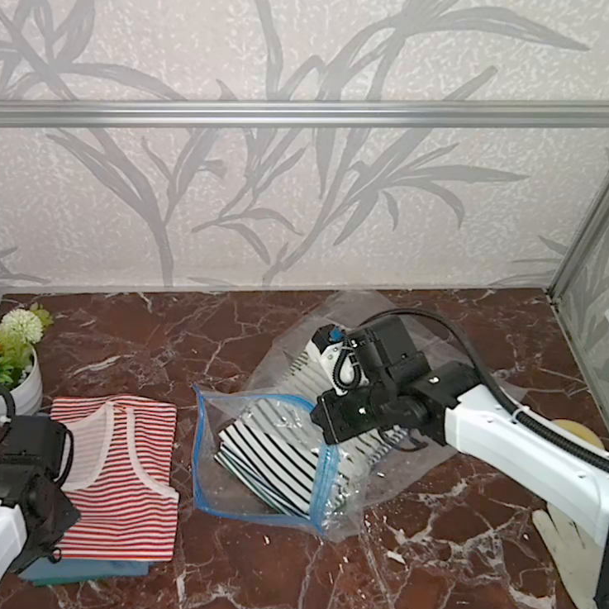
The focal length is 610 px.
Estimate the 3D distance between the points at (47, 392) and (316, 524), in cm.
54.2
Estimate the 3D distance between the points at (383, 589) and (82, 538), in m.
0.429
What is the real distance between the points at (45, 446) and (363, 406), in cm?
37.4
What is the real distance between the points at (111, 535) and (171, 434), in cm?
19.7
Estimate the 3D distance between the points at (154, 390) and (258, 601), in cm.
40.2
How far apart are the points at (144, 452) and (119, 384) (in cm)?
17.3
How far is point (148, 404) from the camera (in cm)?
102.8
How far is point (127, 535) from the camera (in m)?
0.873
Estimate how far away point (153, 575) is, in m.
0.870
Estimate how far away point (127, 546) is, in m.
0.854
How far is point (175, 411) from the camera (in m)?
1.037
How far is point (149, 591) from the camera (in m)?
0.861
